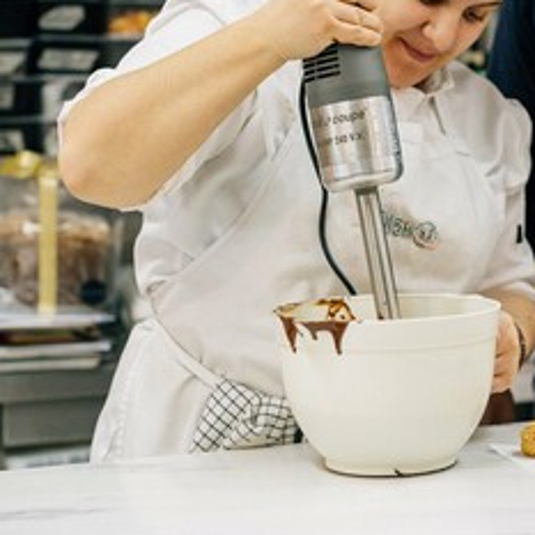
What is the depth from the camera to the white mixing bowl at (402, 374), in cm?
137.6
